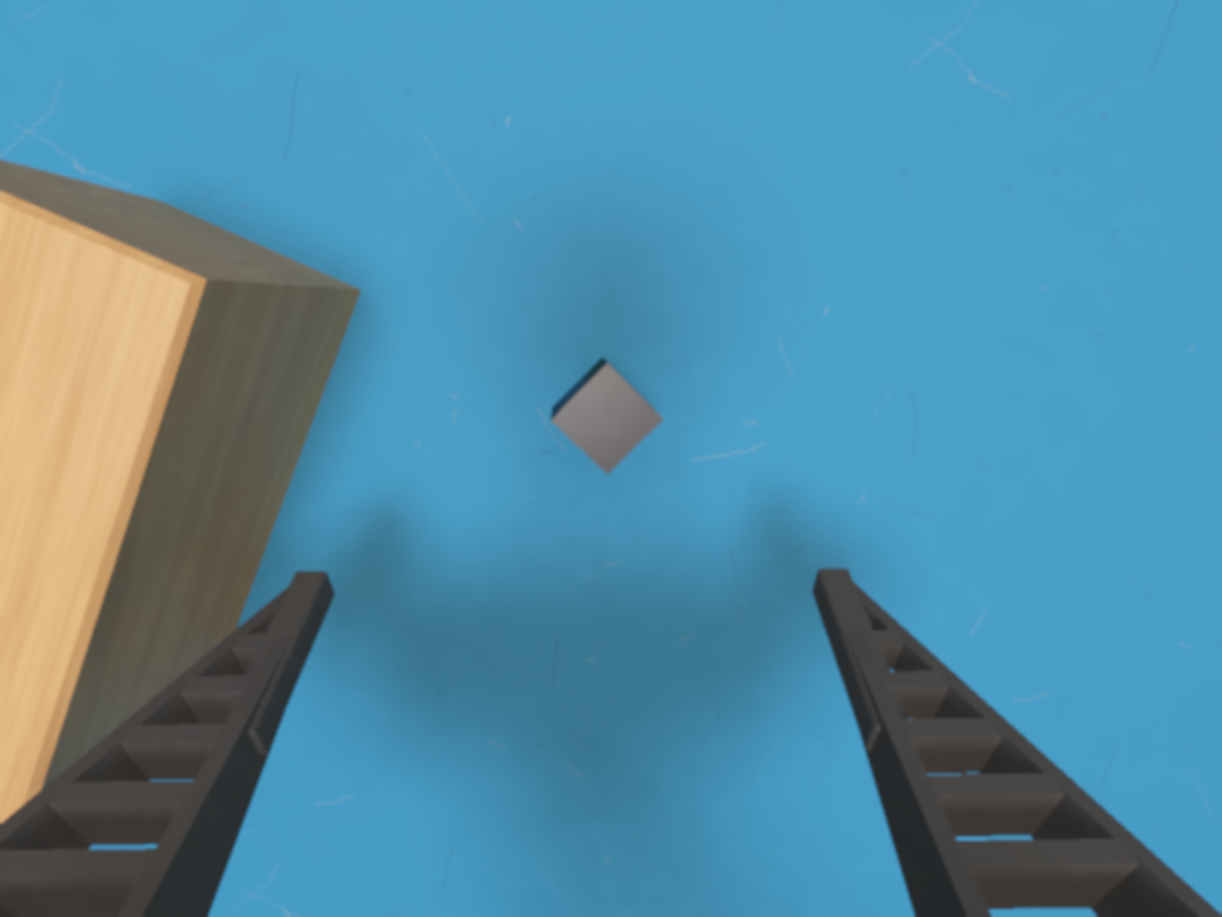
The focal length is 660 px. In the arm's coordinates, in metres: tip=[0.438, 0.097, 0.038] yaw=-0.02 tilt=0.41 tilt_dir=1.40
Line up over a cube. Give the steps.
Cube: pixel (604, 415)
Going straight down, the gripper lands at: (569, 498)
Gap right in the picture ~ 0.008 m
Gap up in the picture ~ 0.027 m
Picture right, in the arm's axes = (cos(yaw), sin(yaw)) = (cos(-0.02), sin(-0.02)) = (1.000, -0.020)
Picture up, in the arm's axes = (-sin(yaw), cos(yaw)) = (0.020, 1.000)
Move = gap right * picture right + gap up * picture up = 0.008 * (1.000, -0.020) + 0.027 * (0.020, 1.000) = (0.009, 0.027) m
New position = tip + move = (0.438, 0.097) + (0.009, 0.027) = (0.447, 0.124) m
Distance to move = sqrt(0.009**2 + 0.027**2) = 0.028 m
Lined up before the move (within 0.02 m)? 0.028 >= 0.02, so no
